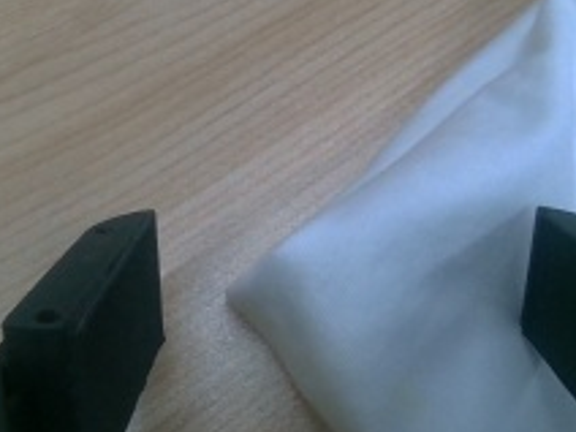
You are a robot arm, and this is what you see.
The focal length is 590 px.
### The cloth at column 471, row 270 is how far from the surface at column 335, row 36, in inches? Round it. Answer in JSON.
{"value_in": 3}

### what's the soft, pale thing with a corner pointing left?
a piece of fabric

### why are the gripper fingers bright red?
they aren't red, they're black or very dark.

### For the surface at column 319, row 85 and the surface at column 531, row 202, which is farther from the camera? Answer in JSON.
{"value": "surface at column 319, row 85"}

### depth of the cloth at column 471, row 270
Use inches. Round it. Answer in JSON.
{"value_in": 4}

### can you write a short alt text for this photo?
a pale cloth lies on a light wood-grain surface between two dark gripper fingers.

